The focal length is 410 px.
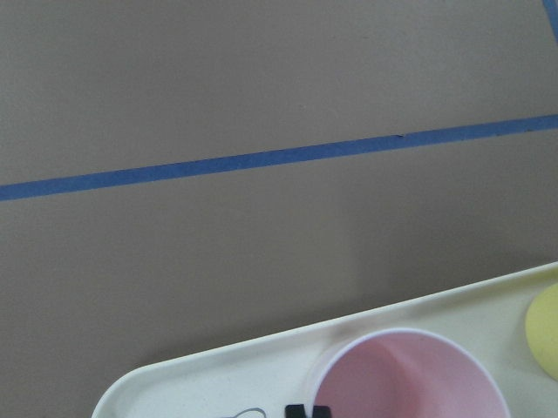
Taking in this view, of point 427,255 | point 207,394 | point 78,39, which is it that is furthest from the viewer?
point 78,39

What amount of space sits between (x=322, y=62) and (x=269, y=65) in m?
0.036

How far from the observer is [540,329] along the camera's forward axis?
0.715 ft

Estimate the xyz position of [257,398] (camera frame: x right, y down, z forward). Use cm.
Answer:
(-1.2, 10.2, 22.1)

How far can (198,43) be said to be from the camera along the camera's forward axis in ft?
0.903

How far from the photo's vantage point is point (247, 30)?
11.00 inches

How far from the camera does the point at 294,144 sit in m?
0.260

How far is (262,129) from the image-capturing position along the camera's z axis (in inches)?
10.31

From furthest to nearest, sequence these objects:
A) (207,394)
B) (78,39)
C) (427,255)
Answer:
1. (78,39)
2. (427,255)
3. (207,394)

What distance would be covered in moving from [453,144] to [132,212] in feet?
0.684

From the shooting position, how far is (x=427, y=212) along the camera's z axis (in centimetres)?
25.3

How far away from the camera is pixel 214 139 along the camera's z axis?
0.849ft

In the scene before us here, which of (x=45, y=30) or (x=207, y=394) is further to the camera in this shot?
(x=45, y=30)

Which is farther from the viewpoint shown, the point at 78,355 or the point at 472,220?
the point at 472,220

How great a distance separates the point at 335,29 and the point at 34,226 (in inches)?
9.18

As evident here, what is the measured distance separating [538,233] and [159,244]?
233 millimetres

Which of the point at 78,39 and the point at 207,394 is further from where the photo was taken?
the point at 78,39

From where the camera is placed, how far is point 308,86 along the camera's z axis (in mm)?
271

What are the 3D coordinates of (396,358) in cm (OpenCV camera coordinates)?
(6.4, 8.0, 22.1)

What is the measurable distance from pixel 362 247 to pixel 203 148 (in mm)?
117

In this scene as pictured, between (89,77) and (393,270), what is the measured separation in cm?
23.1

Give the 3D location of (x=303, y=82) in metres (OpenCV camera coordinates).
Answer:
(0.016, -0.086, 0.271)

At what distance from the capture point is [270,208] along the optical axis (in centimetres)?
24.9
